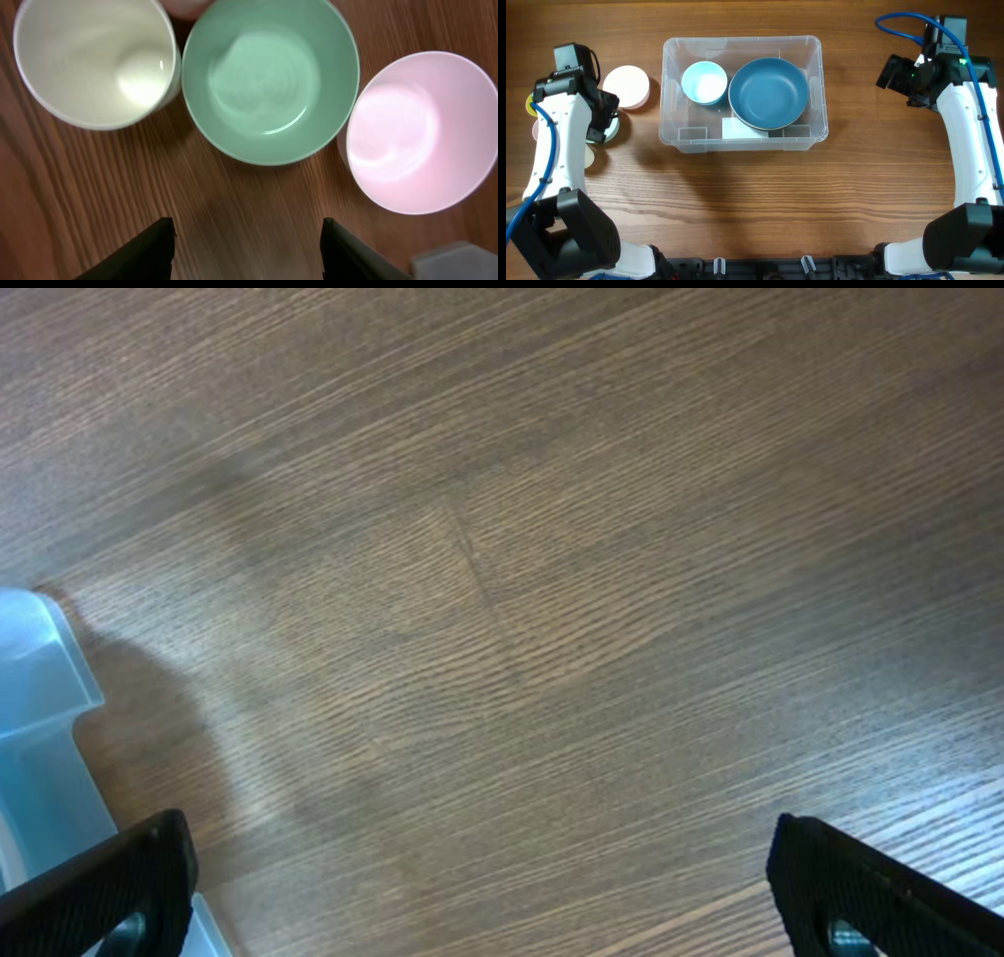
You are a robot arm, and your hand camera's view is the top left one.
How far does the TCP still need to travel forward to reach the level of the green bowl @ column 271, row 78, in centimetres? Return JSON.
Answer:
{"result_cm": 14.4}
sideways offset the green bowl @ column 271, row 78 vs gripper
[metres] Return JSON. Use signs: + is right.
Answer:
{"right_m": 0.019}
